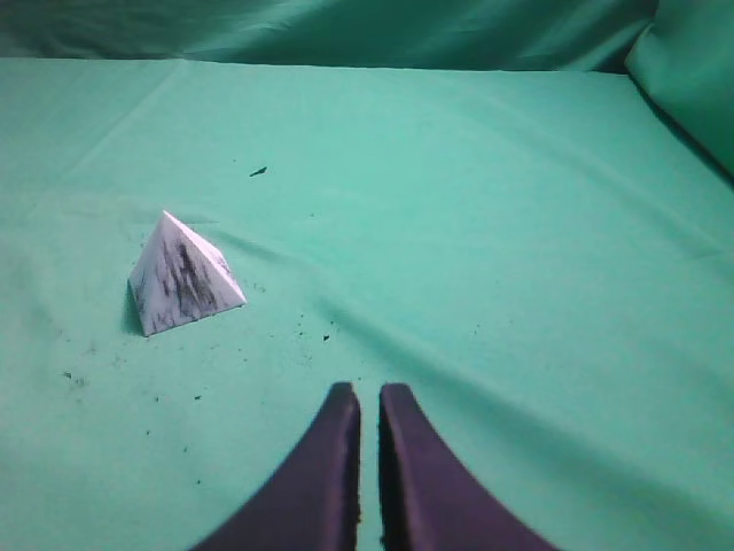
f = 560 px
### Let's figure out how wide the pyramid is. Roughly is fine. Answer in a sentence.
The true width of the pyramid is 0.06 meters.

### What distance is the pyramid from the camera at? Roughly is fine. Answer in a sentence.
The camera sees the pyramid at a depth of 0.32 meters.

